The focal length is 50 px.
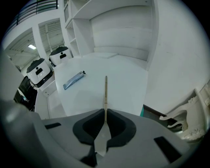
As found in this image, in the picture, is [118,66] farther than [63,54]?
No

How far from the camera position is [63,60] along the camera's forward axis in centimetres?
94.1

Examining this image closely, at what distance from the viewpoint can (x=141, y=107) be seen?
104 millimetres

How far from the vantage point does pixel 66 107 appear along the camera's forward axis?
0.117 m

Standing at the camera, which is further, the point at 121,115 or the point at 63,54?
the point at 63,54

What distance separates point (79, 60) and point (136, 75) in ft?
1.641

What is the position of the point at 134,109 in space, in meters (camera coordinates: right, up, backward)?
(0.070, -0.061, -0.104)

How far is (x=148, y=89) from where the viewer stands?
490mm

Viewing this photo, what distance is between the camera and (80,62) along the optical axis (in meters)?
0.400

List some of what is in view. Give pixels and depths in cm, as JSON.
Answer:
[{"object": "thin beige makeup pencil", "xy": [105, 92], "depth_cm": 14.8}]

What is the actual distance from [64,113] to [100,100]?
111 mm

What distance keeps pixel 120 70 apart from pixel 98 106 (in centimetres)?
19.4

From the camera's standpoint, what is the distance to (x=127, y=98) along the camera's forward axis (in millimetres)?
126

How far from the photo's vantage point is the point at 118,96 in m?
0.134

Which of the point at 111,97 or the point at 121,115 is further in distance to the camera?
the point at 111,97

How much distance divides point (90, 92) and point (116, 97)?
8.1 centimetres

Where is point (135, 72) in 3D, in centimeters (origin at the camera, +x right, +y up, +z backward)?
(14.5, 5.5, -21.4)

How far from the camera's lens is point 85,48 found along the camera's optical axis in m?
0.547
